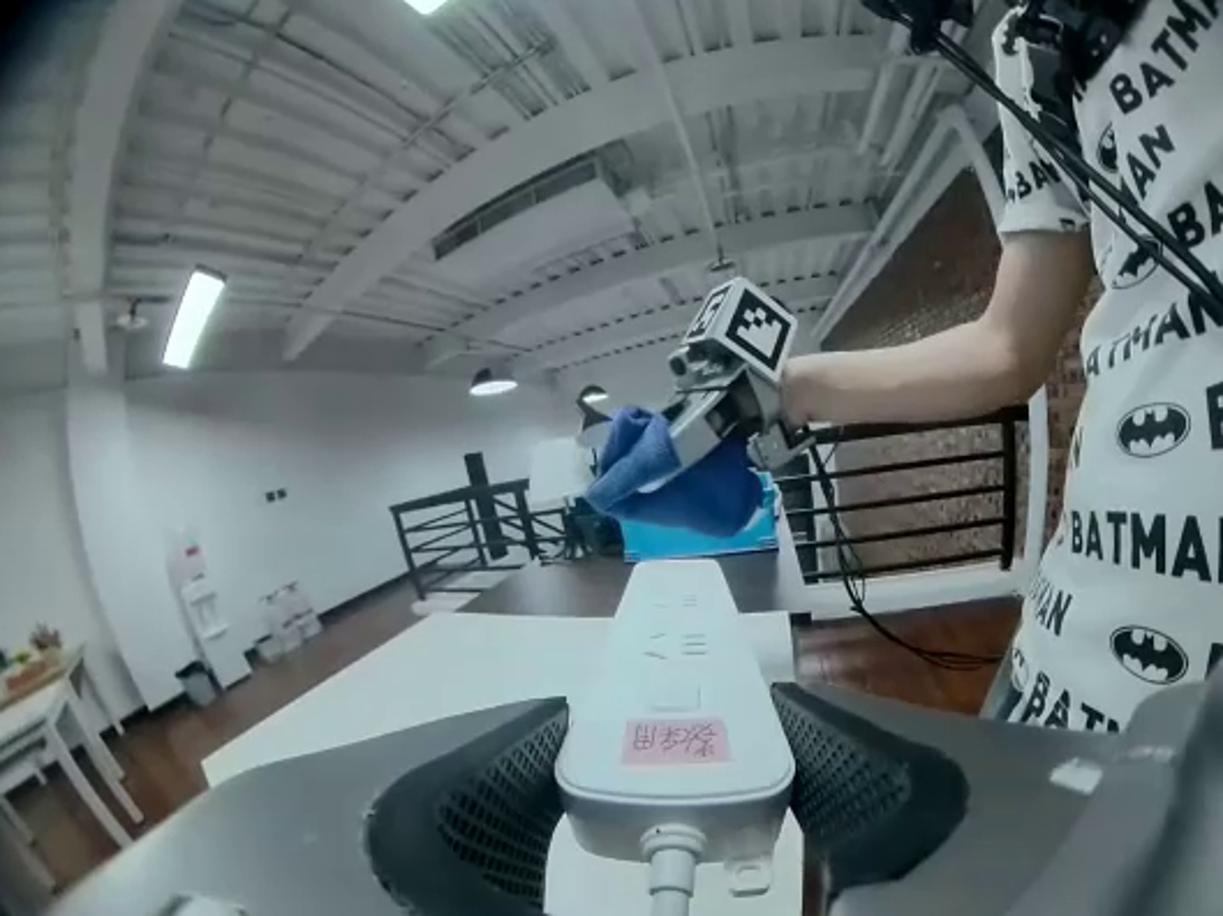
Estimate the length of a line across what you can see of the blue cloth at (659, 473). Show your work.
Actual size ≈ 13.7 cm
Opposite edges: (601, 454), (757, 506)
Size in the image = √((757 − 601)² + (506 − 454)²) = 164 px
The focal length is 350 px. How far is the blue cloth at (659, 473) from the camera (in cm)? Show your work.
Distance from the camera = focal length × actual size ÷ size in the image = 350 × 13.7 ÷ 164 = 29.2 cm
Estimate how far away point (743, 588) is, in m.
0.636
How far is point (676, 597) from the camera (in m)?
0.151
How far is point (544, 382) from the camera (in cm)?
539.4
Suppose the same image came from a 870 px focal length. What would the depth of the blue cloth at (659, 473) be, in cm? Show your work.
Distance from the camera = focal length × actual size ÷ size in the image = 870 × 13.7 ÷ 164 = 72.7 cm
